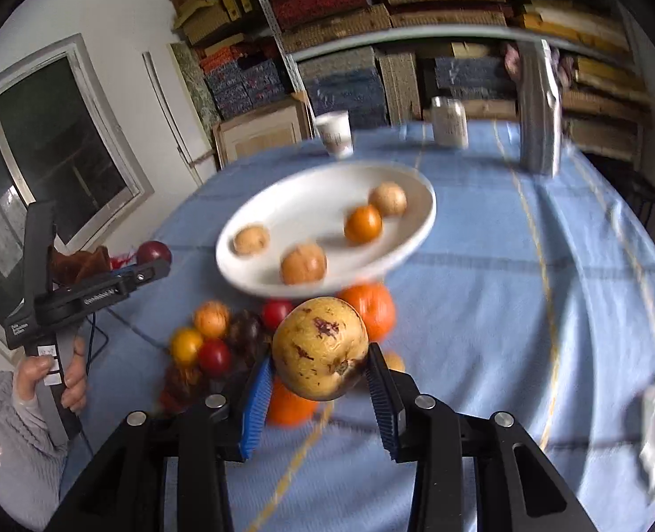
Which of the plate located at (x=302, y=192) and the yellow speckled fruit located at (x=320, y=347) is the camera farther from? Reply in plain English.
The plate is the more distant one.
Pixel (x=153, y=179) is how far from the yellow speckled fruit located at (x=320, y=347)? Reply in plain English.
I'd say 61.1 inches.
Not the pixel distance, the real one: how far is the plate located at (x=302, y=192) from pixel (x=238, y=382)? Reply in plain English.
My estimate is 13.6 inches.
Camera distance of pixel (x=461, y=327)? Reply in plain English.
Estimated at 7.4 inches.
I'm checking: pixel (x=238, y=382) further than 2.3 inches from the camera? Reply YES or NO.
YES
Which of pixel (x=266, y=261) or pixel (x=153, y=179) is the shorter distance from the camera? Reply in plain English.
Should be pixel (x=266, y=261).
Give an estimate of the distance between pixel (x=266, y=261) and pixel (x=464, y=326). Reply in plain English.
I'd say 8.6 inches.
